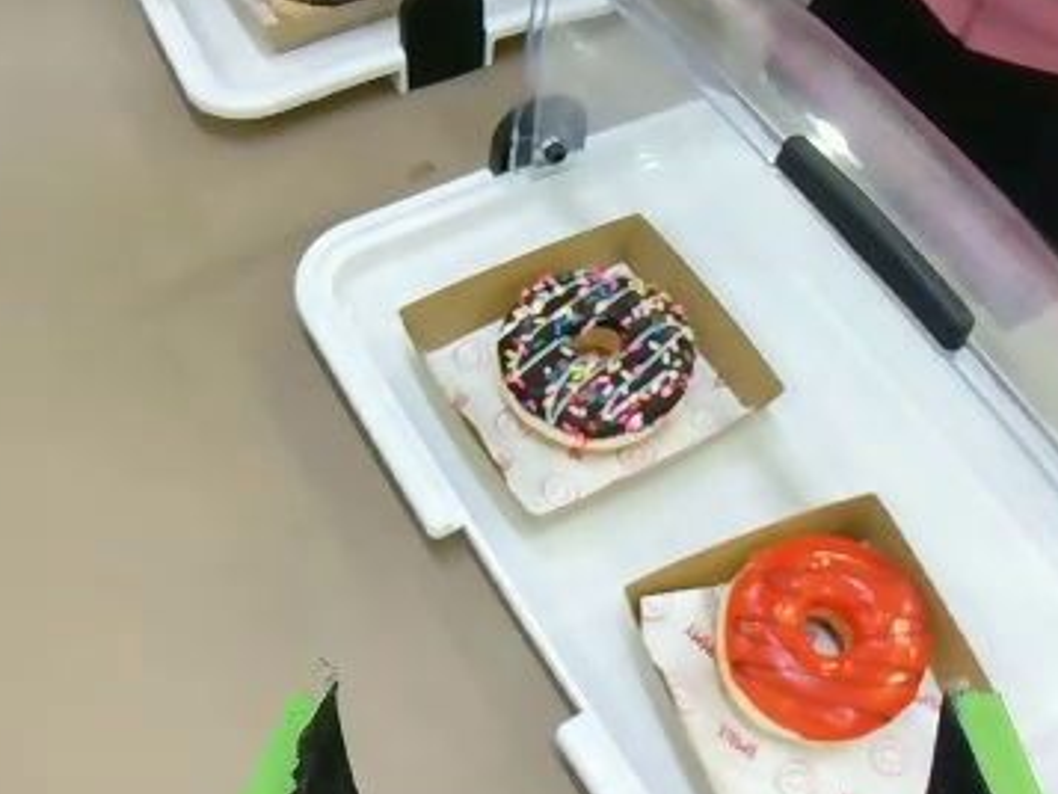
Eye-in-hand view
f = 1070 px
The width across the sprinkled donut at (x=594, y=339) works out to ninety-one millimetres.
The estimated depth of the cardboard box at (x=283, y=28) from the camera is six hundred eighteen millimetres.
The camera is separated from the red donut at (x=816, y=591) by four hundred forty-eight millimetres.
